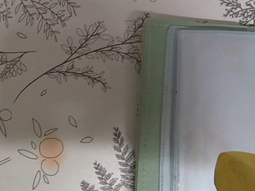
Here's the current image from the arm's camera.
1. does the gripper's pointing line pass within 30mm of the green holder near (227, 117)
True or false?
False
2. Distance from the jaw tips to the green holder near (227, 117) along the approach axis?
Roughly 5cm
